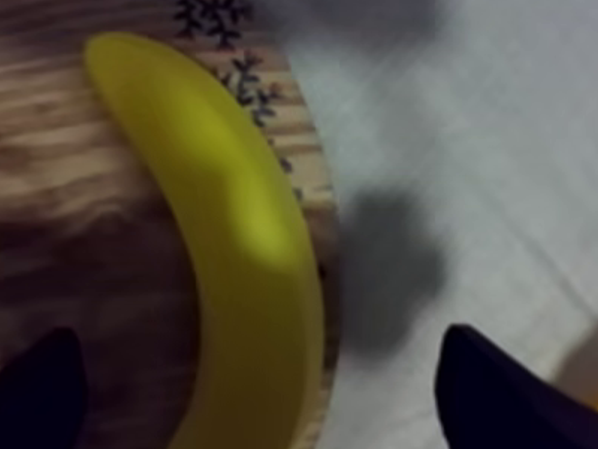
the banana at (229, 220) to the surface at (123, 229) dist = 47 millimeters.
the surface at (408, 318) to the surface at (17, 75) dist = 147 millimeters.
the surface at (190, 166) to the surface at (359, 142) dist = 65 millimeters.
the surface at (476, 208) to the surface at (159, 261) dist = 106 millimeters.
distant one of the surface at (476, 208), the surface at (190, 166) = The surface at (476, 208).
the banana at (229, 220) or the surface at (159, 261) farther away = The surface at (159, 261).
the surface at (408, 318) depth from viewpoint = 192 millimeters.
